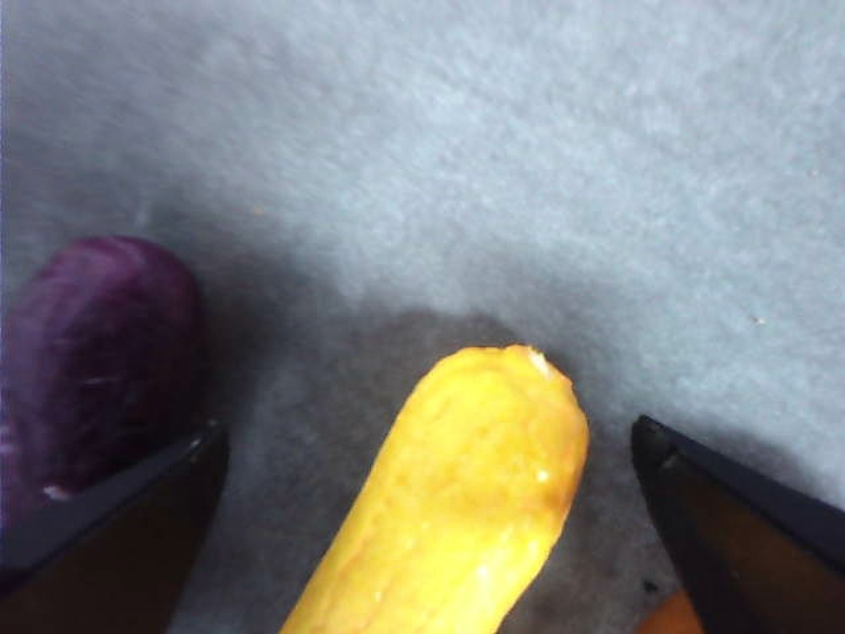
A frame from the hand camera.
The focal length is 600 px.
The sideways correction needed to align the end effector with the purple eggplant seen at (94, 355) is 72 mm left.
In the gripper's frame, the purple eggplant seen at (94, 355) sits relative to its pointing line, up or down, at 19 mm up.
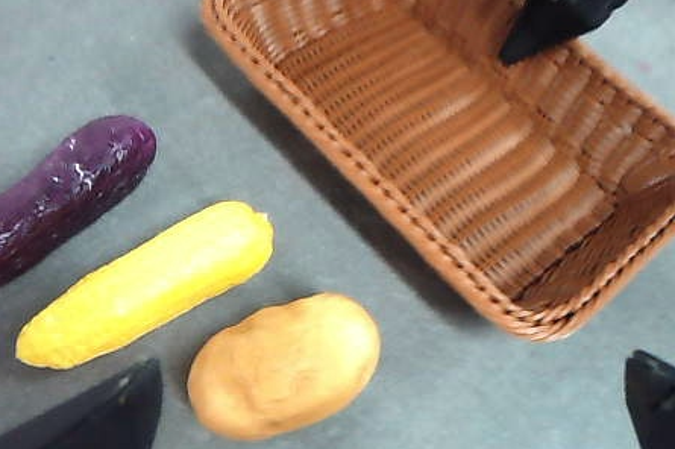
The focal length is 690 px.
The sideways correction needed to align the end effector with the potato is 52 mm left.
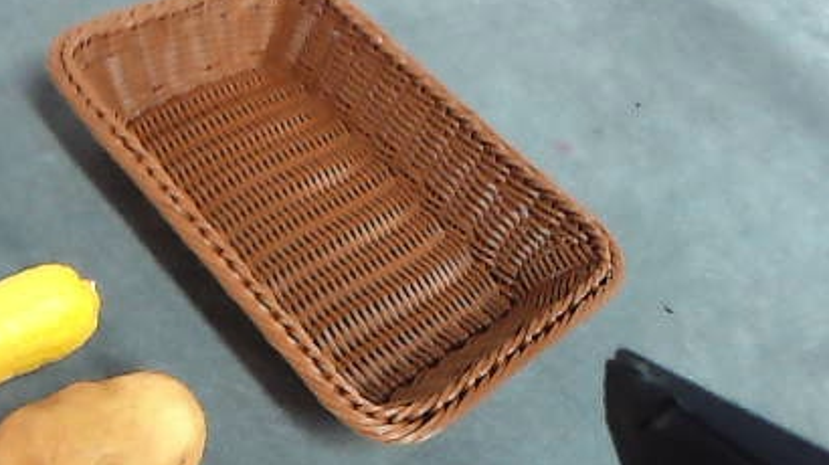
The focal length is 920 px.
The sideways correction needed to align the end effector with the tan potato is 84 mm left.
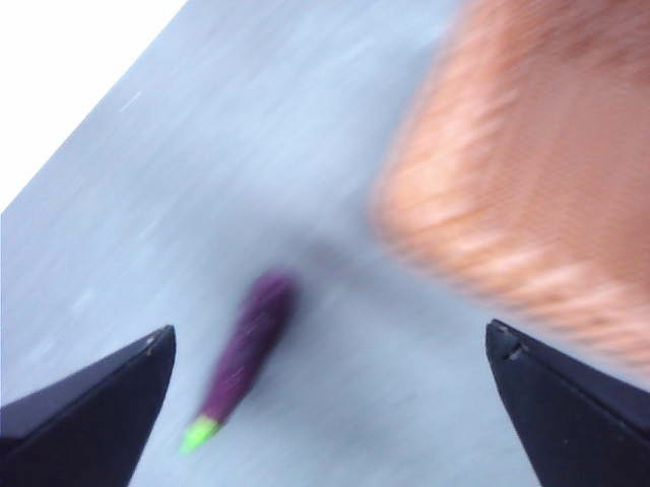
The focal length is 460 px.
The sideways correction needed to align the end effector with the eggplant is 72 mm left.
